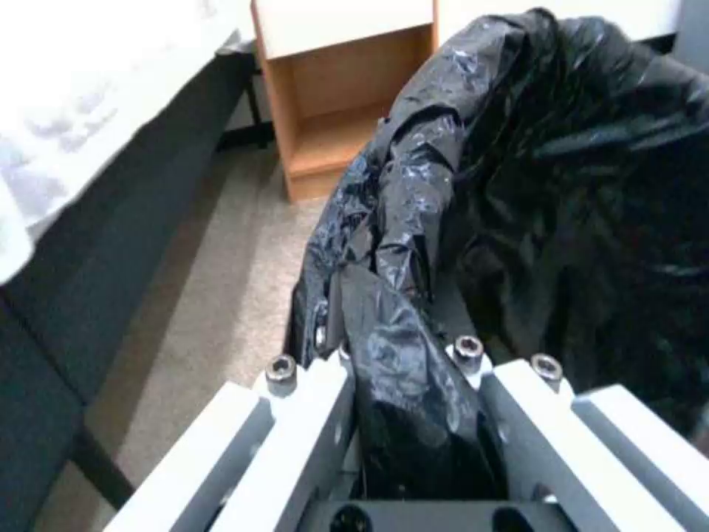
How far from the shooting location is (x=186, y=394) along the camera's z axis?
1.970 feet

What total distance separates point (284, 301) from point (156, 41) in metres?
0.389

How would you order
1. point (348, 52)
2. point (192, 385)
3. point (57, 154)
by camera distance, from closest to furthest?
point (57, 154)
point (192, 385)
point (348, 52)

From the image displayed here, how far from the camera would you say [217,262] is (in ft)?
2.705

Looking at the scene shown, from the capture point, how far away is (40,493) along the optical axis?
11.68 inches

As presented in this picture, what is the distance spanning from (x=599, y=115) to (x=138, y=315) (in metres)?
0.817

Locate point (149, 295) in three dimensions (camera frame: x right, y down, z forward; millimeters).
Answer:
(-443, 50, 785)

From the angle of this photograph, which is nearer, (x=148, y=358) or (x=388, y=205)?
(x=388, y=205)

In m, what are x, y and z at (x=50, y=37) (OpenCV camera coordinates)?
(-0.239, -0.135, 0.284)

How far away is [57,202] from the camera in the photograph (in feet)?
0.969

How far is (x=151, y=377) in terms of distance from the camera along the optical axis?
633 mm

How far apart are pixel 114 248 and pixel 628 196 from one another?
1.533 ft

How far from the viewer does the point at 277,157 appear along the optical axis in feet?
3.741

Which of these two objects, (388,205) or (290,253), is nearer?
(388,205)

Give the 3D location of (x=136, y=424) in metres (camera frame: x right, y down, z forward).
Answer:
(-0.346, 0.192, 0.576)

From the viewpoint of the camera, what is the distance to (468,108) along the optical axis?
129 millimetres

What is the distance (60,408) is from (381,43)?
992 mm

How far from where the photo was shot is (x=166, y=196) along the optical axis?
53.2 cm

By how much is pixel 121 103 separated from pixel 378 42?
821 millimetres

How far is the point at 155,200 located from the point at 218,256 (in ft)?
1.137

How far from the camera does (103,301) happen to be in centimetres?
38.6

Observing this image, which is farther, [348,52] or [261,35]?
[348,52]

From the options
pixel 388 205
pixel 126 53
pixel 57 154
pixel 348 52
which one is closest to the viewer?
pixel 388 205
